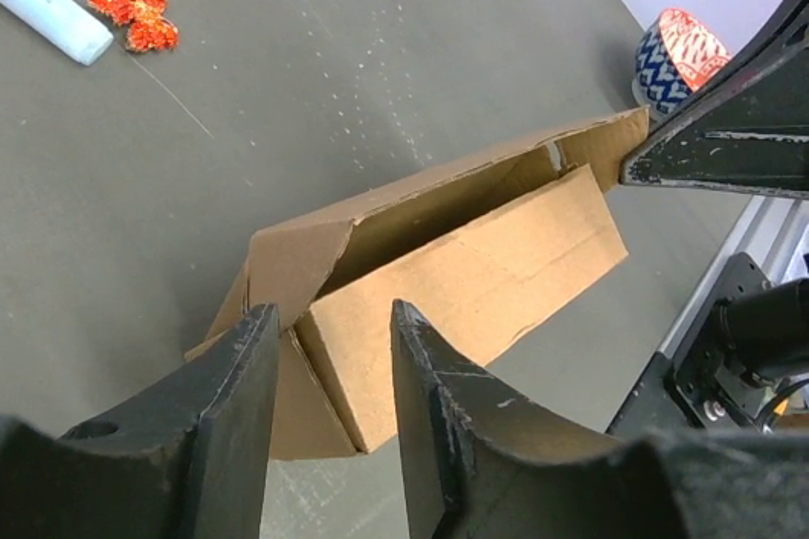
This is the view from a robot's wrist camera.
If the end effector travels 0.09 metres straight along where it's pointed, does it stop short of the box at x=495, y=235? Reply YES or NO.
NO.
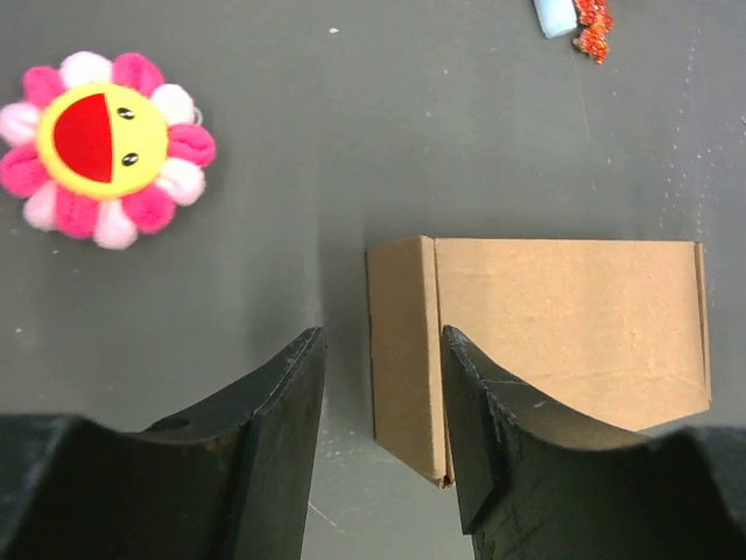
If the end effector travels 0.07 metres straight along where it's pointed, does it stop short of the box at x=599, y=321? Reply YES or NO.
NO.
